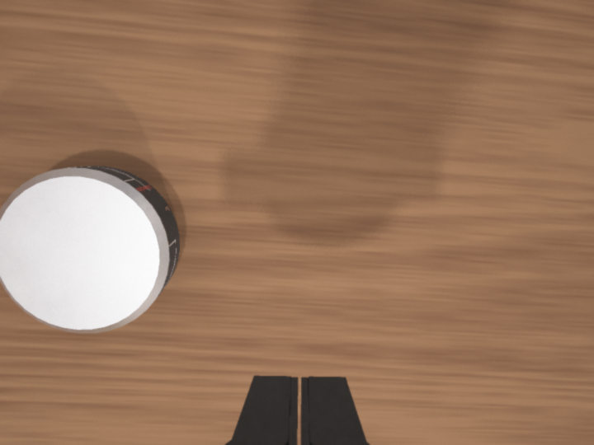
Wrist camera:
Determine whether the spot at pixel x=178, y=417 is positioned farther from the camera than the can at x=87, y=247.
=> Yes
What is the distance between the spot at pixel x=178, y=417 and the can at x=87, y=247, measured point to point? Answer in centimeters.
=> 12.7 centimeters
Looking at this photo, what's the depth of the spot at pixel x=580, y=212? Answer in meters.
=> 0.253 meters
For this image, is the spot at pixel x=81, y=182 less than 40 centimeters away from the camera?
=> Yes
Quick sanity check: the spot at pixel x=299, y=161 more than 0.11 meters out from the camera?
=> Yes
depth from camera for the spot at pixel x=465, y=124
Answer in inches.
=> 9.4 inches
